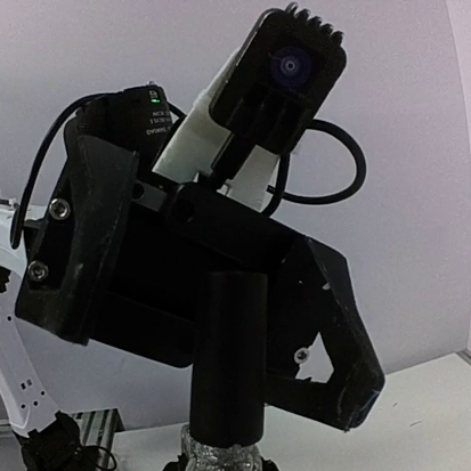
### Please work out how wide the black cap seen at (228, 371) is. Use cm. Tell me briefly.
The black cap seen at (228, 371) is approximately 1.4cm in width.

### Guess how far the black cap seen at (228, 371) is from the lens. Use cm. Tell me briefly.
In camera coordinates, the black cap seen at (228, 371) has a depth of 7.4cm.

